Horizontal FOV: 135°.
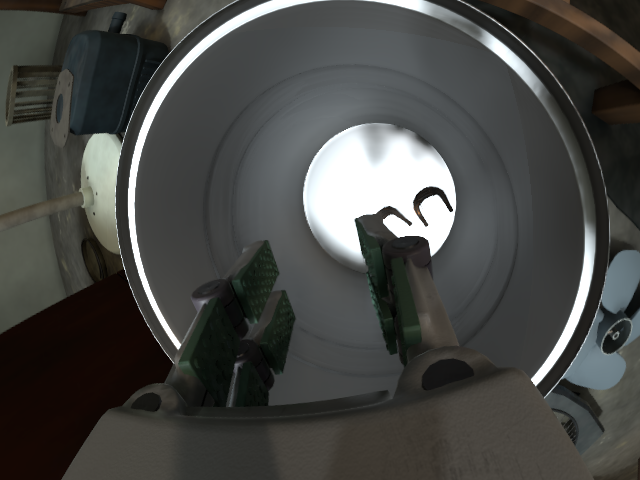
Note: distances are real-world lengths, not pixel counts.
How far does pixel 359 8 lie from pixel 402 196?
26.4 centimetres

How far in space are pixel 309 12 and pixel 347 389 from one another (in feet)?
0.841

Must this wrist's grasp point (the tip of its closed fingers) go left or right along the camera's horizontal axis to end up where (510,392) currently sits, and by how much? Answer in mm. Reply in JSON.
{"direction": "right", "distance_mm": 24}

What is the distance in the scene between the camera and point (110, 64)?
0.281 m

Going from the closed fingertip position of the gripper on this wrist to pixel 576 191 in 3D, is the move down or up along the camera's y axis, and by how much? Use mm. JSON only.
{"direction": "up", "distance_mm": 42}

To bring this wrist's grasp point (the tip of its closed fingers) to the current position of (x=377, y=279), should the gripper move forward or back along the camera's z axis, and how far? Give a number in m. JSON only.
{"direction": "back", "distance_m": 0.033}

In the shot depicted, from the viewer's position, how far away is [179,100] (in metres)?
0.133

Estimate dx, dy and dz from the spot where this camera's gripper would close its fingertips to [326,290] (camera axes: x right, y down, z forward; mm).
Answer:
(7, 39, 202)

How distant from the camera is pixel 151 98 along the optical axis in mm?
122

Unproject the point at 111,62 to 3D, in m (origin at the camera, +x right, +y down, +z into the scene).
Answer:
(-0.339, -0.289, 0.280)

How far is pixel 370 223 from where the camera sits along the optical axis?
0.378 feet

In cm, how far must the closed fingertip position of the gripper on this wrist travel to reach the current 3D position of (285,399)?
13.2

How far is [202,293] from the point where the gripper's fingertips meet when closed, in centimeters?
5.8

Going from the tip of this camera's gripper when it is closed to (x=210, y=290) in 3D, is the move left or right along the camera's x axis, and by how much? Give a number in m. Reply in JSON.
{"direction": "left", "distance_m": 0.039}

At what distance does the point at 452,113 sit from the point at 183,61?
0.166 meters

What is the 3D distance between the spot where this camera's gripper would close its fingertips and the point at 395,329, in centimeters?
4.3

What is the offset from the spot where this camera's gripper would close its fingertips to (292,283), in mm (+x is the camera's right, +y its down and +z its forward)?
(-33, 27, 181)

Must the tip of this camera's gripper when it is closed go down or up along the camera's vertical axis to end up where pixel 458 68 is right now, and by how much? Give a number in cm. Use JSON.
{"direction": "up", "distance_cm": 10.2}

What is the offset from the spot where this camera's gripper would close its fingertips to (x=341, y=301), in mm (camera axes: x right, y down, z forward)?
(25, 51, 191)

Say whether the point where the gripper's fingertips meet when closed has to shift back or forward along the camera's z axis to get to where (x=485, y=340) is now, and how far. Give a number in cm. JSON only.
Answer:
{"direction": "forward", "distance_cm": 2.6}
